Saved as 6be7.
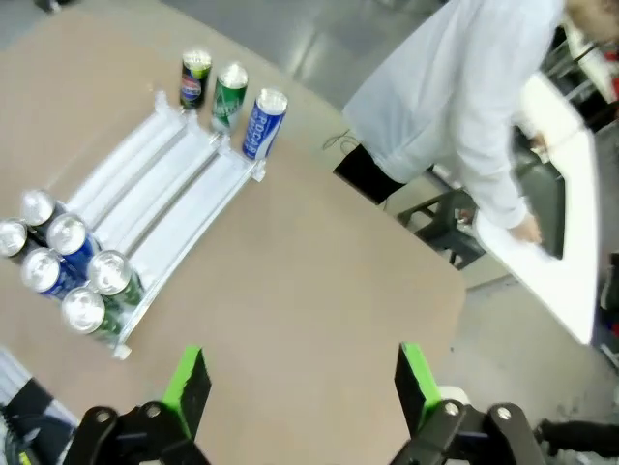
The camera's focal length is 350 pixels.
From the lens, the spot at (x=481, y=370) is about 141.2 cm away.
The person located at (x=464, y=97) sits 47.6 cm from the camera.
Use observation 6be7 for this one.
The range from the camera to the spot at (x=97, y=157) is 55.4 cm.
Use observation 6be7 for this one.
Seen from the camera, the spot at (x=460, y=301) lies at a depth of 56.7 cm.
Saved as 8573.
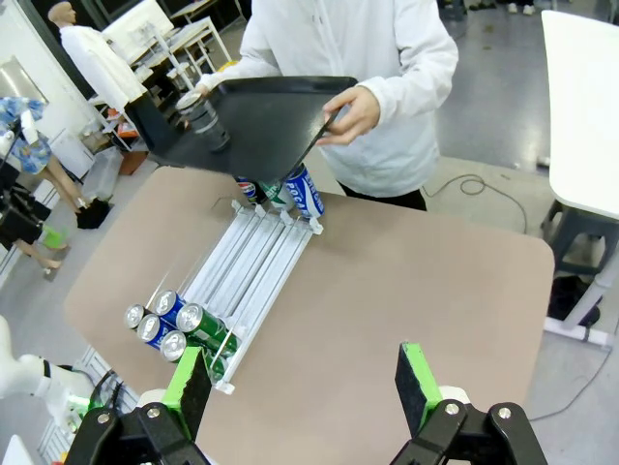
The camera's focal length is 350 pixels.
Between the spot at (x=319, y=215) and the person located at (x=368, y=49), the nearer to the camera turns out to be the person located at (x=368, y=49).
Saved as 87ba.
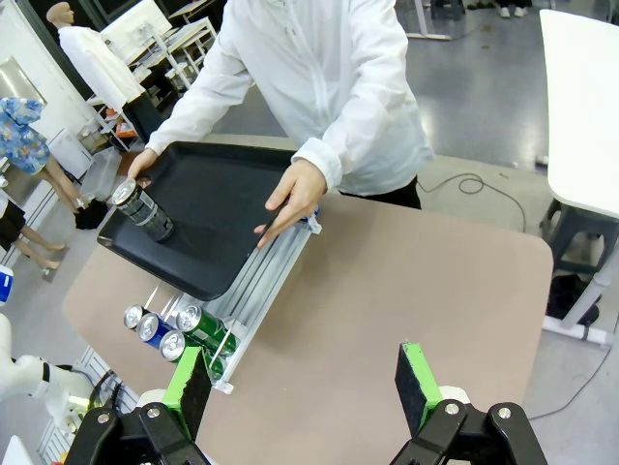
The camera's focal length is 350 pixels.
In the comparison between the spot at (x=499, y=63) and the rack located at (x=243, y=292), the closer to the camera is the rack located at (x=243, y=292).
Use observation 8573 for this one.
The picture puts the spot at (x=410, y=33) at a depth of 52.7 cm.
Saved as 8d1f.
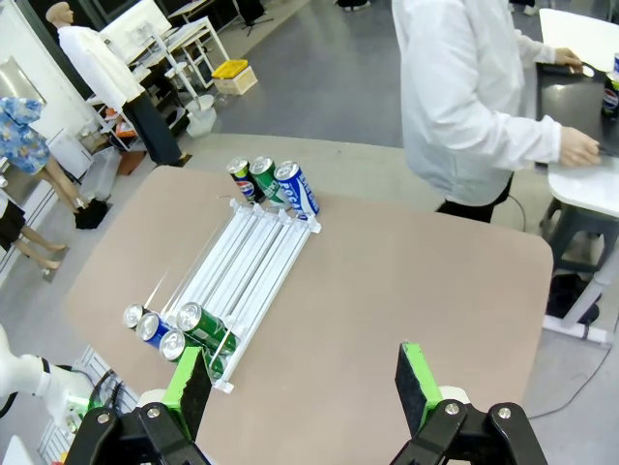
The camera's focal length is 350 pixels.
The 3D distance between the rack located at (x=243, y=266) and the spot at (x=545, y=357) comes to 111.9 cm.
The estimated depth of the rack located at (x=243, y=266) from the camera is 79.4 cm.
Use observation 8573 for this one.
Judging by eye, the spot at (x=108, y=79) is 174.7 cm from the camera.
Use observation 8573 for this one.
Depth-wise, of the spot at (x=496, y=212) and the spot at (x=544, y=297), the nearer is the spot at (x=544, y=297).
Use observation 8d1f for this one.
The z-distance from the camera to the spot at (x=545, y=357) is 104.2 cm.
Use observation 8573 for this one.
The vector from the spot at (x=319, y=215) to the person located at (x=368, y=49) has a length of 35.1 cm.
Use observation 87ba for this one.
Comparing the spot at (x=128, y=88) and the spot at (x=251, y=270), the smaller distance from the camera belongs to the spot at (x=251, y=270).
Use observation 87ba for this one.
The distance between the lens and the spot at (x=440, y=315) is 54.2 cm.
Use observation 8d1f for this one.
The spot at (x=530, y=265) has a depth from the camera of 50.0 cm.
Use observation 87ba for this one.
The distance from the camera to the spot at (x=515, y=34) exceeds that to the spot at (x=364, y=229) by 156.4 cm.
